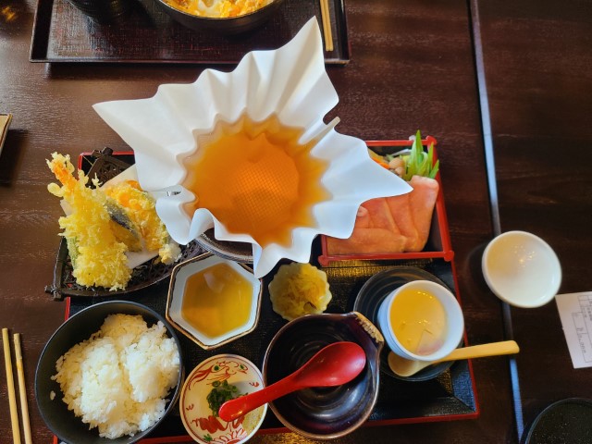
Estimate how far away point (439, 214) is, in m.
0.503
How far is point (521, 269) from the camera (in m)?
0.485
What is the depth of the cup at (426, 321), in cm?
46.7
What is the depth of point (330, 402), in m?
0.434
